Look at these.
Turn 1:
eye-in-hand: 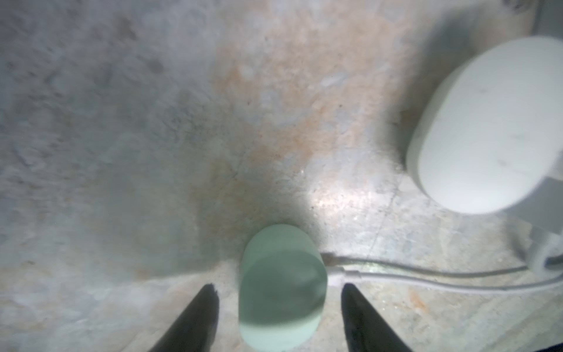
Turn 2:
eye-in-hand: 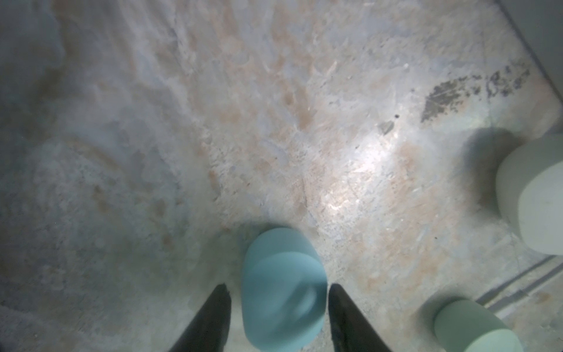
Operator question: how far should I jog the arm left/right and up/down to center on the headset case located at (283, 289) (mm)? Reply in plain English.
The offset is 3 mm to the right and 12 mm up.

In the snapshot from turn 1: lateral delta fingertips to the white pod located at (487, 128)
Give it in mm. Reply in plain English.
71 mm to the right.

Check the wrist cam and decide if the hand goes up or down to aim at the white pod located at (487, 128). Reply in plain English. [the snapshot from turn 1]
Camera frame says up.

